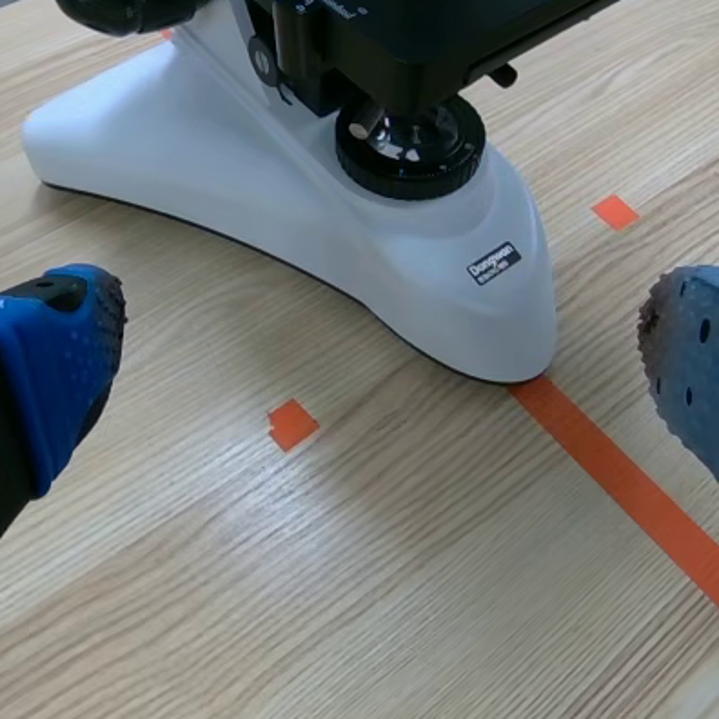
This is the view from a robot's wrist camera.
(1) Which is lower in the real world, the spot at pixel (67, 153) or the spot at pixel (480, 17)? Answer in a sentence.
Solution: Of the spot at pixel (67, 153) and the spot at pixel (480, 17), the spot at pixel (67, 153) is lower.
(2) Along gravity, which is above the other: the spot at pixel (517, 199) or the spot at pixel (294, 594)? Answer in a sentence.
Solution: Of the spot at pixel (517, 199) and the spot at pixel (294, 594), the spot at pixel (517, 199) is higher.
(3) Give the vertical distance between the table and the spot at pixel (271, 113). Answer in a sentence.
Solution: The spot at pixel (271, 113) is 0.080 metres above the table.
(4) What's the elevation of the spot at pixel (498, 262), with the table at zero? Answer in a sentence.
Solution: Measured up from the table, the spot at pixel (498, 262) is at 0.056 metres.
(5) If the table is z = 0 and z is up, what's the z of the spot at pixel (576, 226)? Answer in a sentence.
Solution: Measured up from the table, the spot at pixel (576, 226) is at 0.000 metres.
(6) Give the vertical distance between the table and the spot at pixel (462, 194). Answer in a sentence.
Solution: The spot at pixel (462, 194) is 0.071 metres above the table.
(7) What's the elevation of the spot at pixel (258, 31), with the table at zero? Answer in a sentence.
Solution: Relative to the table, the height of the spot at pixel (258, 31) is 0.130 metres.
